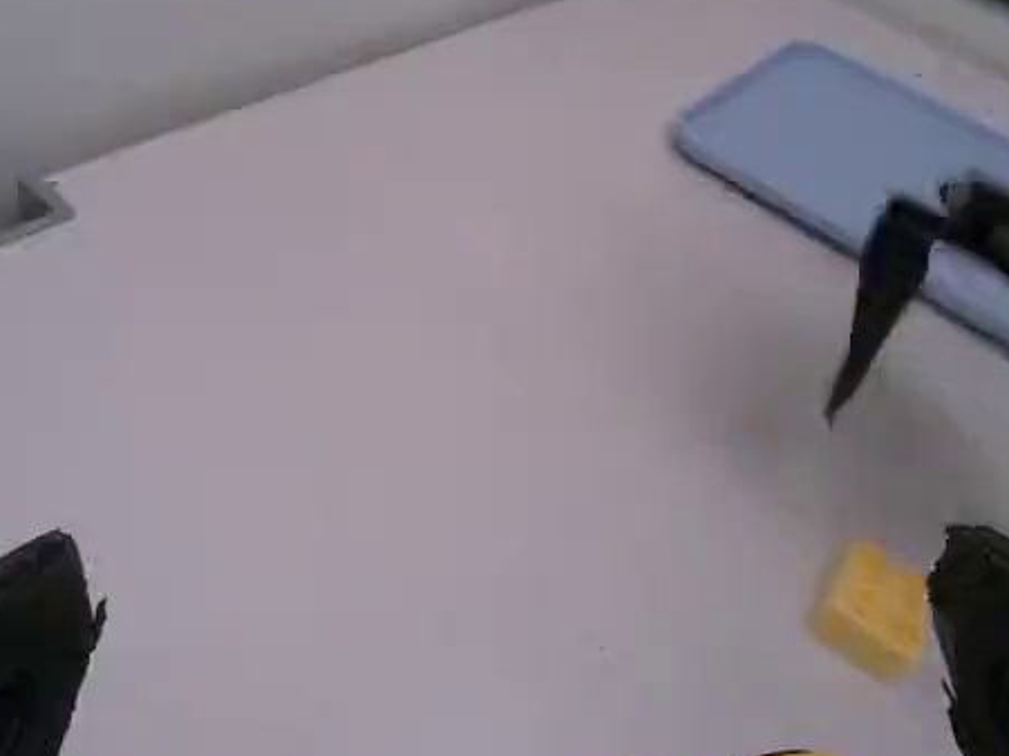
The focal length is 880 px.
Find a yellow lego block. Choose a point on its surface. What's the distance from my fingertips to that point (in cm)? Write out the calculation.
Where the fingertips would meet: pixel (515, 578), depth: about 9.5 cm
Yellow lego block: pixel (866, 616), depth: about 30.8 cm
Ahead = object depth - fingertip depth = 30.8 - 9.5 = 21.3 cm
Right of the fingertips: about 12.6 cm
Down from the fingertips: about 9.1 cm
Straight-line distance = sqrt(ahead^2 + right^2 + down^2) = sqrt(21.3^2 + 12.6^2 + 9.1^2) = 26.4 cm
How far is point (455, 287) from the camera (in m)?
0.414
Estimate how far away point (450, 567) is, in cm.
30.3
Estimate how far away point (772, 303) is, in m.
0.467
